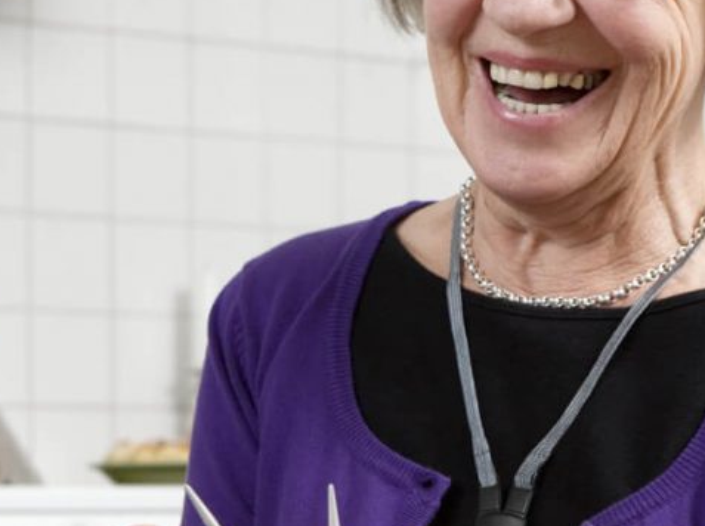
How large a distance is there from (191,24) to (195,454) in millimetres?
2000

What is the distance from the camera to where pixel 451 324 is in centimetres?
131

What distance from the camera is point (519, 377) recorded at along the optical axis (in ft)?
4.17

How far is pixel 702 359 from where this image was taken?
4.04ft

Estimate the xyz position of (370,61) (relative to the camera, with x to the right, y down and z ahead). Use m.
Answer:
(0.03, -0.32, 3.46)

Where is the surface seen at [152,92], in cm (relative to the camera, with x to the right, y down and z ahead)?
(-30, -25, 325)

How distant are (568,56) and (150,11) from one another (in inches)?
82.4

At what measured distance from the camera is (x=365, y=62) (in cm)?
346

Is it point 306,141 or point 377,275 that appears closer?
point 377,275

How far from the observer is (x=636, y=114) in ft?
4.03

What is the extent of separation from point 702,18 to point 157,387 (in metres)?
2.05

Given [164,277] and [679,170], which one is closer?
[679,170]

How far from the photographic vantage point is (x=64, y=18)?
3.17 m

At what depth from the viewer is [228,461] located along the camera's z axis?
4.38 ft

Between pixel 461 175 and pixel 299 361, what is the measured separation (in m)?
2.23

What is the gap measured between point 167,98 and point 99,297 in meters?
0.32

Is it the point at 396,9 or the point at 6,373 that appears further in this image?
the point at 6,373

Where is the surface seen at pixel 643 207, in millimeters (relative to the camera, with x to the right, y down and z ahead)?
(172, -33, 1282)

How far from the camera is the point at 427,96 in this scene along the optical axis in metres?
3.51

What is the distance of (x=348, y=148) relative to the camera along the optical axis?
343 cm

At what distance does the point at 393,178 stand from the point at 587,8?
2.26 metres
